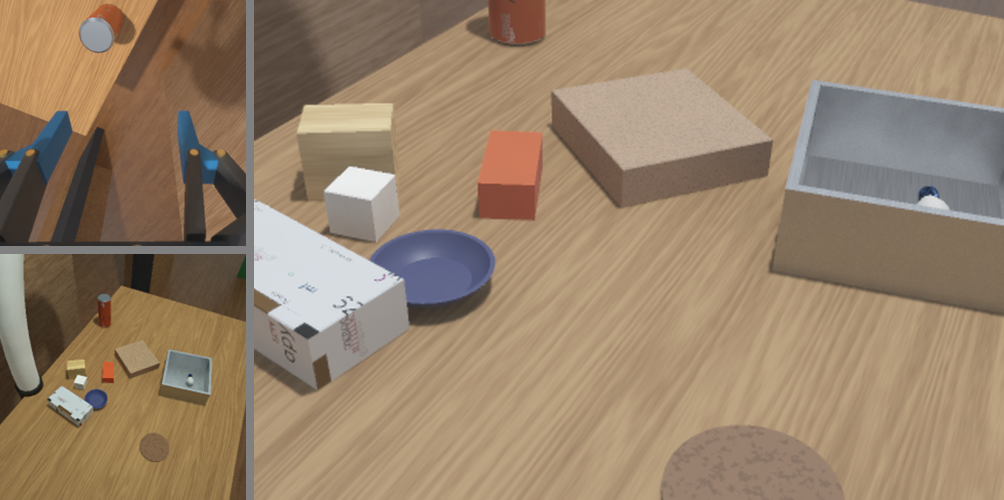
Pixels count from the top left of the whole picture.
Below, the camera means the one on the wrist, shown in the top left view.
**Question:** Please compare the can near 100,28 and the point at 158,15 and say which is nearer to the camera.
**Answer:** can near 100,28

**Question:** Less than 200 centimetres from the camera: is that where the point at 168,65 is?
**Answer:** Yes

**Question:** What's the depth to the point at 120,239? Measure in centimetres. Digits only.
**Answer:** 230.9

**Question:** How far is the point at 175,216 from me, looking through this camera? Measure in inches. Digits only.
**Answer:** 80.1

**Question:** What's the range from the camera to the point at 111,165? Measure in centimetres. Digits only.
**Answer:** 170.8

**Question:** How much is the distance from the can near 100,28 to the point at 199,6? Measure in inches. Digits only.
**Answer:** 35.1

